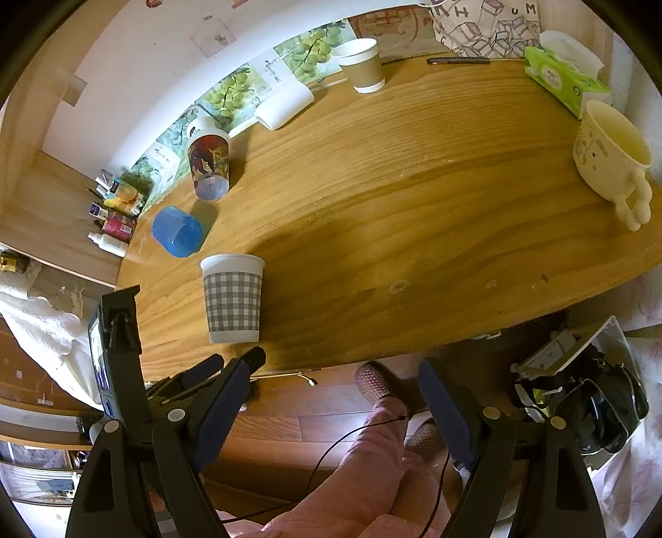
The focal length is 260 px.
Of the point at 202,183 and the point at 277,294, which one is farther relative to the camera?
the point at 202,183

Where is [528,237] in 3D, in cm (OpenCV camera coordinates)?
(17.9, -5.1, 18.2)

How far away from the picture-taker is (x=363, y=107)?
302mm

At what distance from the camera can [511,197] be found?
19.6 centimetres

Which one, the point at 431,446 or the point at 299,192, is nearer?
the point at 299,192

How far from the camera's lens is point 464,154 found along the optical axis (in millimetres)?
225

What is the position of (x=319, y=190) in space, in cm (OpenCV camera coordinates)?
(-1.9, -12.2, 28.8)

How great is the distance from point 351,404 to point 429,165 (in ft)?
2.959

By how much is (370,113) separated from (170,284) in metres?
0.418

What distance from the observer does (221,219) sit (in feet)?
1.159

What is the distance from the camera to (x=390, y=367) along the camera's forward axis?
90.9cm

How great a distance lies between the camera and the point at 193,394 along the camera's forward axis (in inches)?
5.88

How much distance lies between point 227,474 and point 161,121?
5.339 feet

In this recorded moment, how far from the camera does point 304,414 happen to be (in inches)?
39.42

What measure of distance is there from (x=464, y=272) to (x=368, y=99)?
300mm

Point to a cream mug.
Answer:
(612, 162)

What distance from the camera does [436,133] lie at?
0.803 ft

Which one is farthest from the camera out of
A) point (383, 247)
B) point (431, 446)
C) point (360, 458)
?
point (431, 446)
